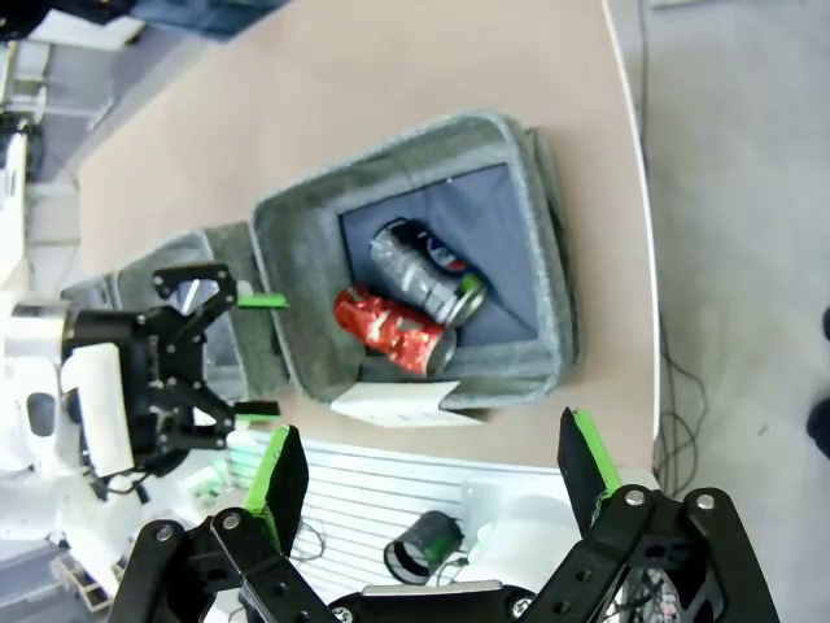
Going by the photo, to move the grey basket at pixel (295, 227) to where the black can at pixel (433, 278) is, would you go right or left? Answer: Right.
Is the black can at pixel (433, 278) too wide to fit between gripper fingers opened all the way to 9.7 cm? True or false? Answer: False.
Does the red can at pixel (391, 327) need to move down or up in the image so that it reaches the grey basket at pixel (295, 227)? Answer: Up.
